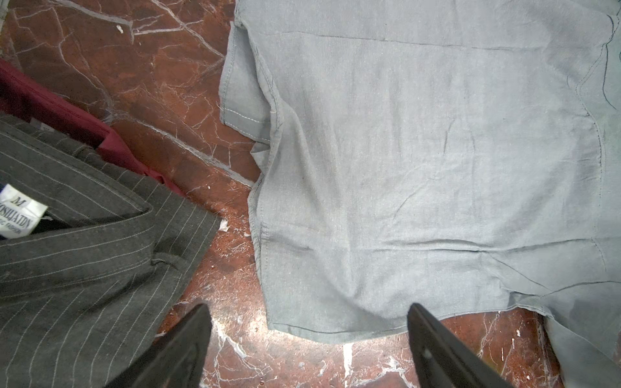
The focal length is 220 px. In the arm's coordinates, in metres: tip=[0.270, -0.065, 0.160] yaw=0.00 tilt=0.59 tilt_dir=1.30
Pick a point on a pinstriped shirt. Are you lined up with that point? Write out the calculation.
Pinstriped shirt: pixel (84, 269)
Spot straight below the gripper: (282, 257)
Offset right in the picture ~ -0.140 m
Offset up in the picture ~ 0.010 m (as if seen from straight overhead; perspective puts the point's pixel below the landing spot)
Picture right, in the arm's axes = (cos(yaw), sin(yaw)) = (cos(0.00), sin(0.00)) = (1.000, 0.000)
Picture up, in the arm's axes = (-sin(yaw), cos(yaw)) = (0.000, 1.000)
Move = offset right * picture right + offset up * picture up = -0.140 * (1.000, 0.000) + 0.010 * (0.000, 1.000) = (-0.140, 0.010) m
Target = tip + move = (0.270, -0.065) + (-0.140, 0.010) = (0.130, -0.055) m
Length of the move = sqrt((-0.140)**2 + 0.010**2) = 0.140 m
Lined up (within 0.02 m)? 0.140 >= 0.02, so no
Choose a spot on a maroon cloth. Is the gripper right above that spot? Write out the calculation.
Maroon cloth: pixel (50, 110)
Spot straight below the gripper: (282, 257)
Offset right in the picture ~ -0.192 m
Offset up in the picture ~ 0.124 m
Picture right, in the arm's axes = (cos(yaw), sin(yaw)) = (cos(0.00), sin(0.00)) = (1.000, 0.000)
Picture up, in the arm's axes = (-sin(yaw), cos(yaw)) = (0.000, 1.000)
Move = offset right * picture right + offset up * picture up = -0.192 * (1.000, 0.000) + 0.124 * (0.000, 1.000) = (-0.192, 0.124) m
Target = tip + move = (0.270, -0.065) + (-0.192, 0.124) = (0.078, 0.059) m
Length of the move = sqrt((-0.192)**2 + 0.124**2) = 0.229 m
Lined up (within 0.02 m)? 0.229 >= 0.02, so no
